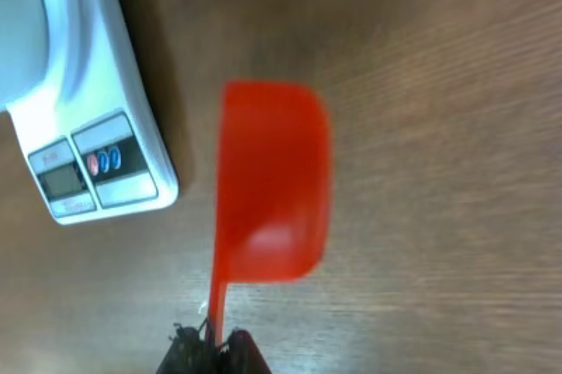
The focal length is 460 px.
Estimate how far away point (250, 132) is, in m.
0.100
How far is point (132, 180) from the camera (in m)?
0.287
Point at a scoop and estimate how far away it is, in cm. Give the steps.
Position in the image: (274, 124)
Opposite edges: (217, 211), (328, 218)
Span in the image = √((328 - 217)² + (218 - 211)²) = 111 px
Actual span ≈ 2.5 cm
Distance = focal length × actual span / span in the image = 460 × 2.5 / 111 = 10.4 cm
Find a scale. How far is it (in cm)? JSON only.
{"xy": [96, 158], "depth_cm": 30.5}
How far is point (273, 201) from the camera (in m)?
0.098
